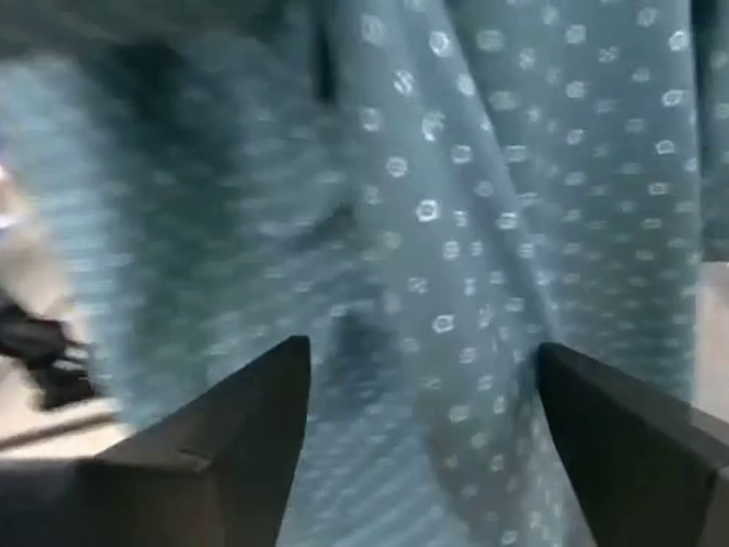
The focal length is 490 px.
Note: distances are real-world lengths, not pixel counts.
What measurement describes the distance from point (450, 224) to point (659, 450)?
0.049 metres

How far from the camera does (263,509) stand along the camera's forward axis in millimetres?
77

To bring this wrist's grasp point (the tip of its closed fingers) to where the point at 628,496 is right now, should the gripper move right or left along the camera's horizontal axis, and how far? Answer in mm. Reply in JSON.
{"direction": "right", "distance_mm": 26}

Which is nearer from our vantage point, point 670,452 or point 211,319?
point 670,452

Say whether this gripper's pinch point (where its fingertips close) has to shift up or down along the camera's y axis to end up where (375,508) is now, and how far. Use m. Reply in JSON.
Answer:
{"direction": "down", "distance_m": 0.039}

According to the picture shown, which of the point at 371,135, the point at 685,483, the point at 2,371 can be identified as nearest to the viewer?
the point at 685,483

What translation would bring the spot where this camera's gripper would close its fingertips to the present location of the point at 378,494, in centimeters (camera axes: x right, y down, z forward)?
(-1.1, 3.5, 1.1)

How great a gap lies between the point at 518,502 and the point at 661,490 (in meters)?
0.047

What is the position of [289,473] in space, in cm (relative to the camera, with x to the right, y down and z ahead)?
(-1.4, 3.7, 9.0)

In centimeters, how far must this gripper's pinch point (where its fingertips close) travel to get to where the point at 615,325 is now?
5.2

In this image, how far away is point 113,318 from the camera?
0.108 metres

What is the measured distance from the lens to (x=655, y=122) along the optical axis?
10.1 cm

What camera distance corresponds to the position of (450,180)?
9.3 centimetres

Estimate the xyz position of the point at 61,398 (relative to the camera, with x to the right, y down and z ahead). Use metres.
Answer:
(-0.385, 0.159, 0.633)

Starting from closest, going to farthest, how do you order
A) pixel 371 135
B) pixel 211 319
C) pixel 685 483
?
pixel 685 483, pixel 371 135, pixel 211 319

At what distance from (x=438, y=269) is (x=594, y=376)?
0.110 feet

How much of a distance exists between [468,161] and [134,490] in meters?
0.078

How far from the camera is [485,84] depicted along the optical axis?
0.326 feet

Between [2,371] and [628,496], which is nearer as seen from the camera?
[628,496]

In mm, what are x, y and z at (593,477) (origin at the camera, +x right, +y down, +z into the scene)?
(40, 35, 83)

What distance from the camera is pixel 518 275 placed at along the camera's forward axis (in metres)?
0.103

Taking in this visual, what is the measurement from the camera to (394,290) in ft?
0.298

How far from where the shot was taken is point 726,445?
0.061 m

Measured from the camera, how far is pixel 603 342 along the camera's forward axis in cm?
12.4

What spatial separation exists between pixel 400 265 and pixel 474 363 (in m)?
0.025

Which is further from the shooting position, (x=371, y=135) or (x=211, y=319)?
(x=211, y=319)

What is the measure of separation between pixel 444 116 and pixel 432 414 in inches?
2.26
